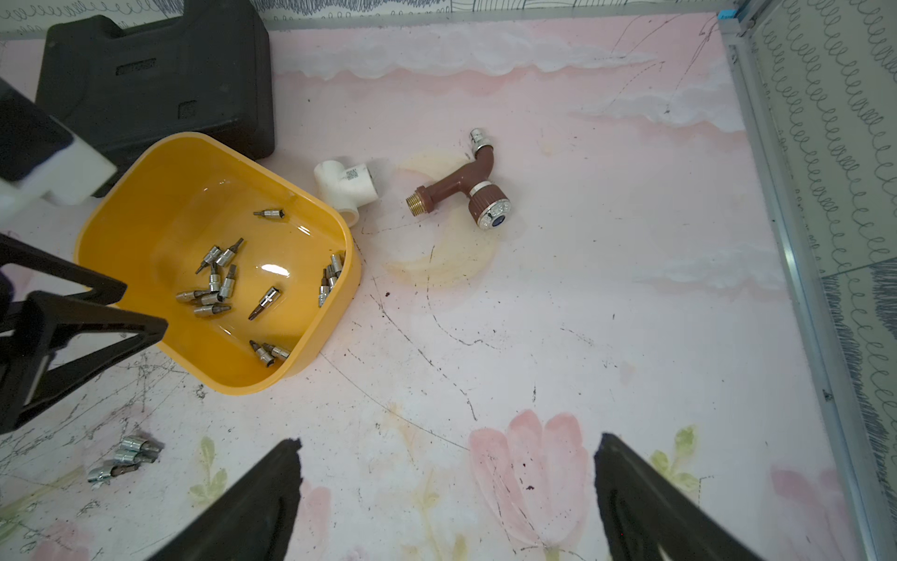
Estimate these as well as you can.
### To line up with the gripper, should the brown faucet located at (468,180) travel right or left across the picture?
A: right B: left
B: left

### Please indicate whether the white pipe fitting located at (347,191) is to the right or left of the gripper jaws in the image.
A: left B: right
A: left

